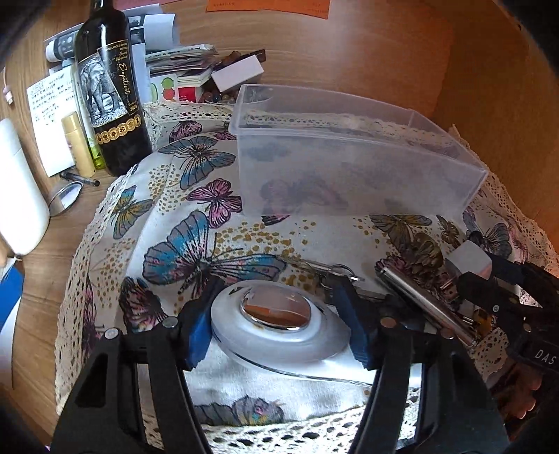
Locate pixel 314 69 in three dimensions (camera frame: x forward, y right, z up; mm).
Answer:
(315, 63, 287)

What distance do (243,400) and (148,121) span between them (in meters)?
0.318

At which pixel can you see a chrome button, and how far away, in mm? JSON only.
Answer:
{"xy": [278, 323], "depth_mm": 84}

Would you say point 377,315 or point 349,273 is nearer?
point 377,315

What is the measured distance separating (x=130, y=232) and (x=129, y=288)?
5.8 centimetres

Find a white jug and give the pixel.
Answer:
(17, 195)

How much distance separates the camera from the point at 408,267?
0.136 meters

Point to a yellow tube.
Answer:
[79, 143]

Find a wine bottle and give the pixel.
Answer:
(108,90)

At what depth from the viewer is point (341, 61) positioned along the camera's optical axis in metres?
0.304

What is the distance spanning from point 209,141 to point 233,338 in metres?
0.228

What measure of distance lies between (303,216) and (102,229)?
17.9 cm

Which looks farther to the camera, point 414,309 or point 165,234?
point 165,234

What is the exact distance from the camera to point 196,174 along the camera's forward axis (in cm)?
19.9

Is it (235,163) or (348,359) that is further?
(235,163)

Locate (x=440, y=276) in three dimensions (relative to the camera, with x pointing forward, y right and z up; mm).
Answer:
(142, 137, -43)

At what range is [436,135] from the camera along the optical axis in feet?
0.691

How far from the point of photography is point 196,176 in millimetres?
198

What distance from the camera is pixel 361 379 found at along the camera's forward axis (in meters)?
0.082

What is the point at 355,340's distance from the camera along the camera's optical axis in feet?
0.251

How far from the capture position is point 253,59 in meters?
0.240
